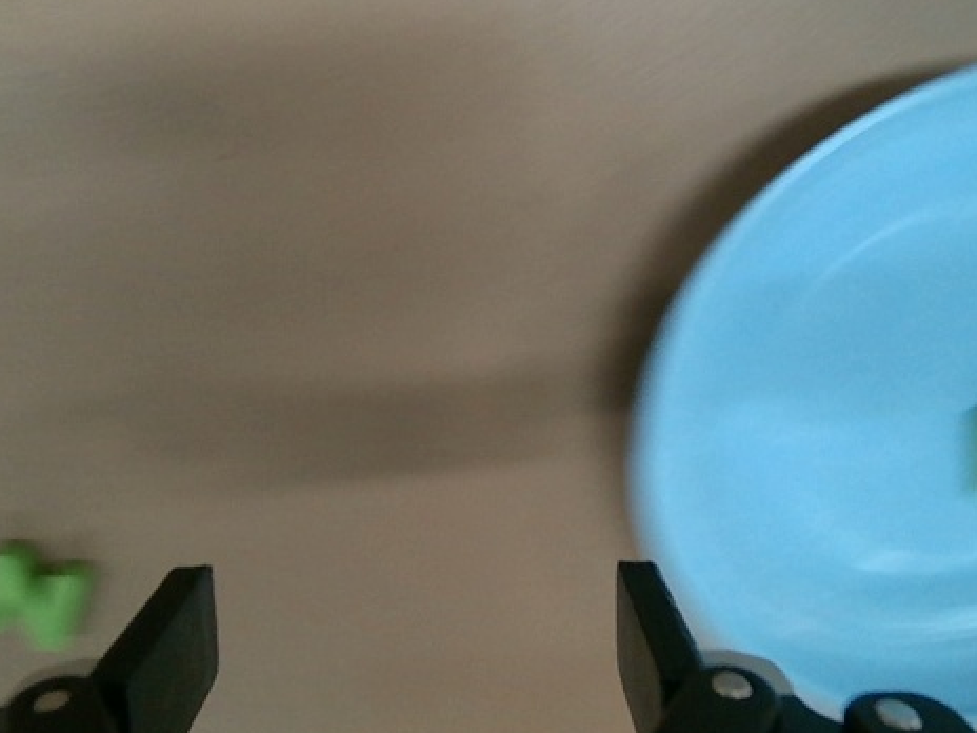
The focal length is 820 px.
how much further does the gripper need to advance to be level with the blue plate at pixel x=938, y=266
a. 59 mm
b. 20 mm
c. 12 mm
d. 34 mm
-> a
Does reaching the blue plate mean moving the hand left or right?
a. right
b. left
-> a
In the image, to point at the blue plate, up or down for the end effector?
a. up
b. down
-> a
